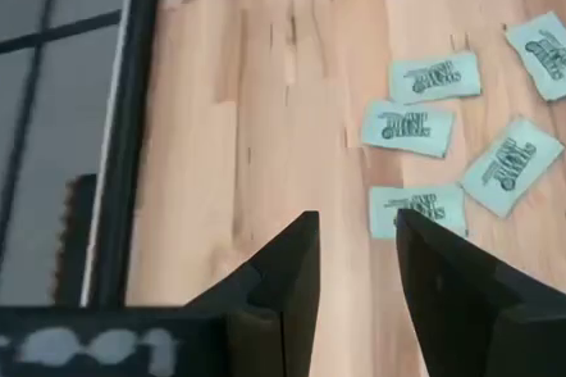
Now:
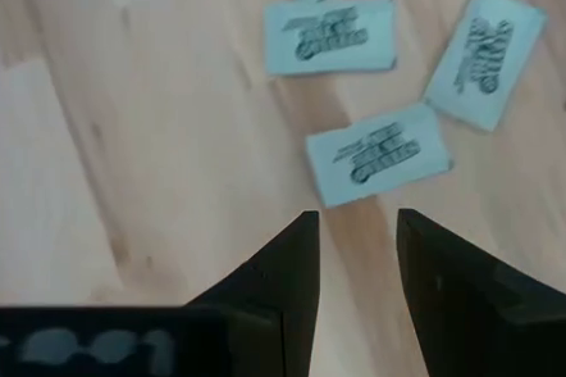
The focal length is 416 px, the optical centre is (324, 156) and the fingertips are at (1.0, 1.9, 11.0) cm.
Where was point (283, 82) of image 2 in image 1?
[368, 150]
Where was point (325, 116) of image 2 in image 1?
[388, 177]
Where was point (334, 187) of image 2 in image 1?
[380, 225]
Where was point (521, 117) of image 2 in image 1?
[529, 214]
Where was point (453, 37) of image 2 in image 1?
[490, 146]
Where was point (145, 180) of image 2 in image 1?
[266, 188]
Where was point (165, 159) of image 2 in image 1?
[281, 179]
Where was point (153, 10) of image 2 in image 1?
[304, 90]
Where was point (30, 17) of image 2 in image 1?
[237, 78]
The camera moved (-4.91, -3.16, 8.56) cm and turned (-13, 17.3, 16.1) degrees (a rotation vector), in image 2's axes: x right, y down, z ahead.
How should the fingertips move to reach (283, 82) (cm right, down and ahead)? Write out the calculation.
In image 1: (368, 150)
Lens distortion: small
Without the rotation = (368, 150) rotated by (13, -17.3, -16.1) degrees = (224, 59)
Shift in x = 224 − 283 = -59 px
Pixels from centre = 224 − 324 = -100 px
Depth = (focal length × move right − pixels from centre × move ahead) / shift = (416 × (-4.91) − (-100) × 8.56) / (-59) = (-2042.56 − (-856)) / (-59) = -1186.56 / (-59) = 20.1 cm
Right of the camera = (x − centre x) × depth / focal length = (283 − 324) × 20.1 / 416 = -2.0 cm
Down from the camera = (y − centre y) × depth / focal length = (82 − 156) × 20.1 / 416 = -3.6 cm
Offset = (right, down, depth) − fingertips = (-2.0, -3.6, 20.1) − (1.0, 1.9, 11.0) = (-3.0, -5.5, 9.1) cm
Would the fingertips close on that exact spot? no
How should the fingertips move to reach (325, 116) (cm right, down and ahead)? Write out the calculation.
In image 1: (388, 177)
Lens distortion: small
Without the rotation = (388, 177) rotated by (13, -17.3, -16.1) degrees = (252, 81)
Shift in x = 252 − 325 = -73 px
Pixels from centre = 252 − 324 = -72 px
Depth = (focal length × move right − pixels from centre × move ahead) / shift = (416 × (-4.91) − (-72) × 8.56) / (-73) = (-2042.56 − (-616.32)) / (-73) = -1426.24 / (-73) = 19.5 cm
Right of the camera = (x − centre x) × depth / focal length = (325 − 324) × 19.5 / 416 = 0.0 cm
Down from the camera = (y − centre y) × depth / focal length = (116 − 156) × 19.5 / 416 = -1.9 cm
Offset = (right, down, depth) − fingertips = (0.0, -1.9, 19.5) − (1.0, 1.9, 11.0) = (-1.0, -3.8, 8.5) cm
Would the fingertips close on that exact spot? no
